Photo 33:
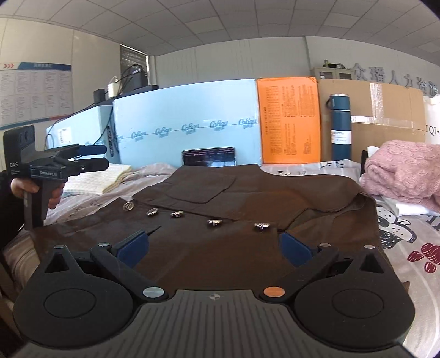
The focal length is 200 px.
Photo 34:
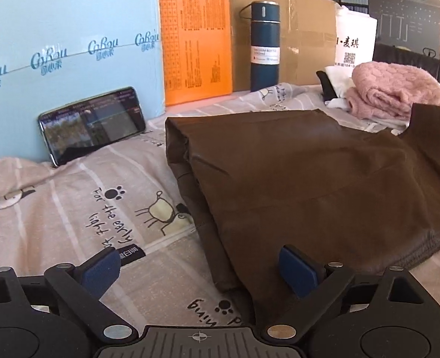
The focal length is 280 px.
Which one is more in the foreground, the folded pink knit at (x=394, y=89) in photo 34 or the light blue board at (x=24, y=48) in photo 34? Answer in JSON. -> {"value": "light blue board"}
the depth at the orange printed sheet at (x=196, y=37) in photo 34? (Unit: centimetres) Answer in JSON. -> {"value_cm": 49.1}
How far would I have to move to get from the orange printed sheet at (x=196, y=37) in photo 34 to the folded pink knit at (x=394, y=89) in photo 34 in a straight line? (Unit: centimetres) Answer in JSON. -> {"value_cm": 37.6}
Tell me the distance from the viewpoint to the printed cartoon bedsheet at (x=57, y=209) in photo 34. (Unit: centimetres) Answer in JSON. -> {"value_cm": 22.0}
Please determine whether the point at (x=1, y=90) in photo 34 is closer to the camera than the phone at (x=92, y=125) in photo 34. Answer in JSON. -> {"value": true}
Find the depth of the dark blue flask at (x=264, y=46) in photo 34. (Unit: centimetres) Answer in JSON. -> {"value_cm": 52.3}
